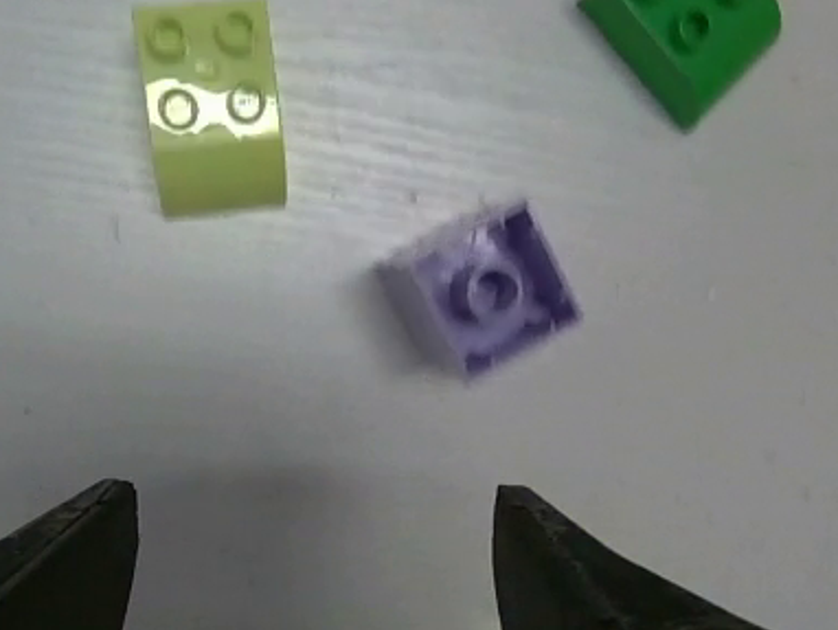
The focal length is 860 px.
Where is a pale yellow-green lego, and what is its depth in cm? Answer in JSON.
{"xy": [205, 55], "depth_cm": 20.0}
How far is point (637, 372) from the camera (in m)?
0.247
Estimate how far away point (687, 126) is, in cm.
23.6
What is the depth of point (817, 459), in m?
0.259
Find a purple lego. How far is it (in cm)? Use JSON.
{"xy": [481, 293], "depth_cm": 20.2}
